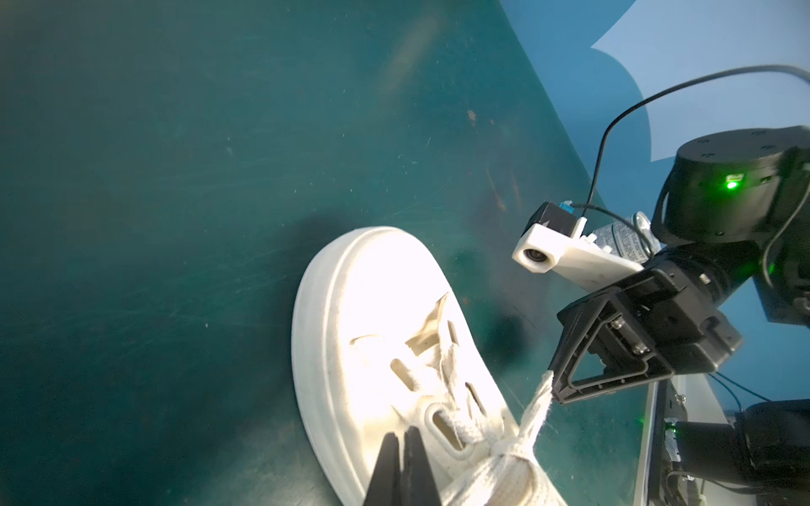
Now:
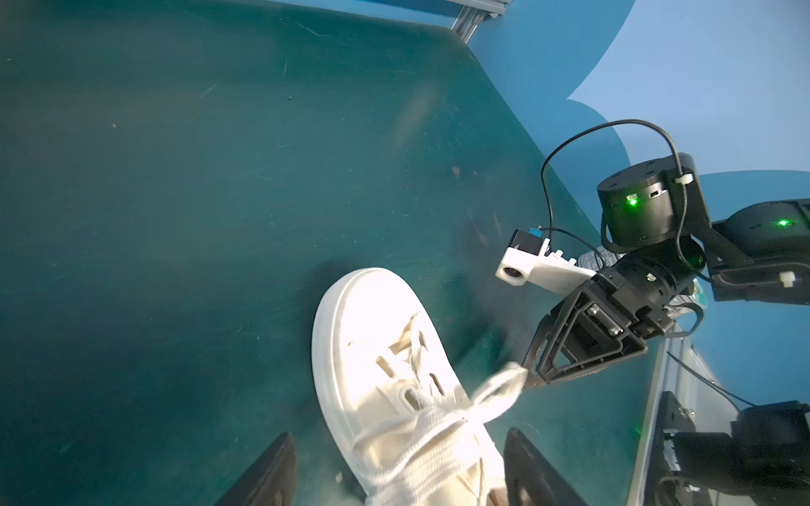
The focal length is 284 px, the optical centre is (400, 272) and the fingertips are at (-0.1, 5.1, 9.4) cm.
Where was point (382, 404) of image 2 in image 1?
[399, 431]
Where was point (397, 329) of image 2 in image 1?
[419, 318]
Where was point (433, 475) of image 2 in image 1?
out of view
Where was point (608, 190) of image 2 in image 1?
[698, 161]
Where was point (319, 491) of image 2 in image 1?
out of view
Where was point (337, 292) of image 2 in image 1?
[332, 261]
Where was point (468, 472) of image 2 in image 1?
out of view
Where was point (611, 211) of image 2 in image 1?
[685, 189]
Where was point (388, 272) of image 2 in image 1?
[404, 234]
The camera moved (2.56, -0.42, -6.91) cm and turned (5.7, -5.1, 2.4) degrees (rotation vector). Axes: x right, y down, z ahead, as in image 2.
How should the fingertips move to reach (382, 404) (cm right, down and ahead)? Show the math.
Match in image 1: (399, 431)
Lens distortion: small
Without the rotation = (399, 431) rotated by (-5.7, 5.1, -2.4) degrees = (433, 471)
Parallax in y = 471 - 404 = 67 px
Pixels from centre = 471 - 272 = 199 px
Depth = (focal length * move down - pixels from centre * move ahead) / parallax = (284 * (-0.42) - 199 * (-6.91)) / 67 = (-119.28 - (-1375.09)) / 67 = 1255.81 / 67 = 18.7 cm
Right of the camera ≈ -1.2 cm
Down from the camera ≈ 8.1 cm
From the fingertips = (right, down, depth) - fingertips = (-1.2, 8.1, 18.7) - (-0.1, 5.1, 9.4) = (-1.1, 3.0, 9.3) cm
Is that point where the fingertips would close? no
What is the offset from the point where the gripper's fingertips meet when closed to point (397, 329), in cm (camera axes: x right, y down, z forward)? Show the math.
Match in image 1: (419, 318)
Lens distortion: small
Without the rotation = (419, 318) rotated by (-5.7, 5.1, -2.4) degrees = (448, 347)
Parallax in x = 448 - 397 = 51 px
Pixels from centre = 448 - 400 = 48 px
Depth = (focal length * move right - pixels from centre * move ahead) / parallax = (284 * 2.56 - 48 * (-6.91)) / 51 = (727.04 - (-331.68)) / 51 = 1058.72 / 51 = 20.8 cm
Right of the camera ≈ -0.2 cm
Down from the camera ≈ 3.8 cm
From the fingertips = (right, down, depth) - fingertips = (-0.2, 3.8, 20.8) - (-0.1, 5.1, 9.4) = (-0.1, -1.3, 11.4) cm
Is that point where the fingertips would close? no
